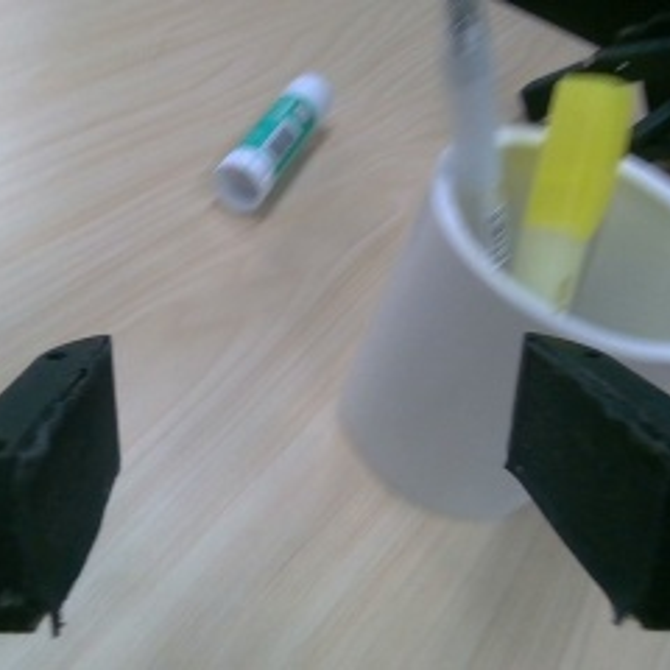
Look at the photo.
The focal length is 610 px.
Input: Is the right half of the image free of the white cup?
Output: no
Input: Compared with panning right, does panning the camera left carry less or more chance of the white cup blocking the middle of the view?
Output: less
